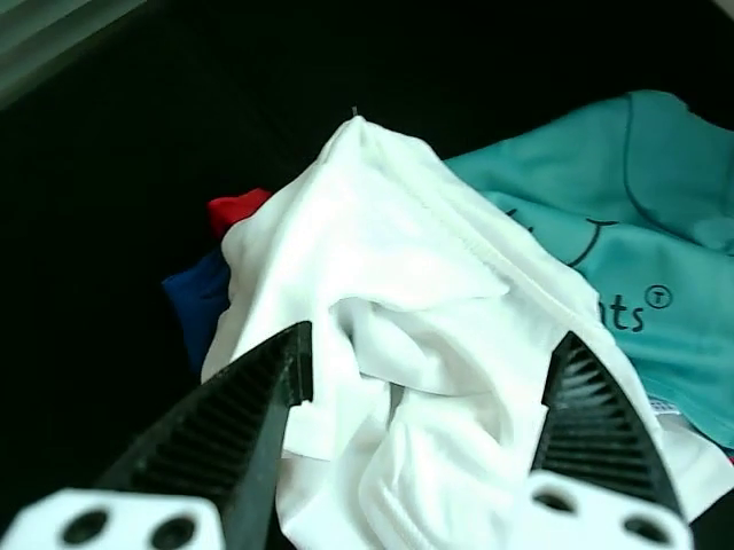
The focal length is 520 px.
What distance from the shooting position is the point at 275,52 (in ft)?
1.119

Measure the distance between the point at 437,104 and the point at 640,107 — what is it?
123 millimetres

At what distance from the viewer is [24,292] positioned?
11.86 inches

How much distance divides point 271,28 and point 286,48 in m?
0.018

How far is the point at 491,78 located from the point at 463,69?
0.061 feet

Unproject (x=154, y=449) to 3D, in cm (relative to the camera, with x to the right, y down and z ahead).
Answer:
(-3.3, 3.0, 8.6)

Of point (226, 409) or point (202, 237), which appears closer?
point (226, 409)

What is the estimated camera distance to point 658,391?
0.278 m

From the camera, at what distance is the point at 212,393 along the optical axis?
0.100 meters

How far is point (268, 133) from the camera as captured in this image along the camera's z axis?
32.7 cm

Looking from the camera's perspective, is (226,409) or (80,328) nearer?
(226,409)

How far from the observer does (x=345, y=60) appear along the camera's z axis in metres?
0.341

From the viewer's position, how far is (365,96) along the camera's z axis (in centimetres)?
33.5

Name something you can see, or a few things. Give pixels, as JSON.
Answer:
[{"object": "teal shirt", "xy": [619, 230]}, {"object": "white shirt", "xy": [401, 309]}]

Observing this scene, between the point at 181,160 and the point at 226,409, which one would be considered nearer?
the point at 226,409

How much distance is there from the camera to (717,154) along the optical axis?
12.36 inches

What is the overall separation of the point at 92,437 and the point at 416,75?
0.288m

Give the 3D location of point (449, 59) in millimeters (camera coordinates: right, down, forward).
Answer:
(62, -137, 342)
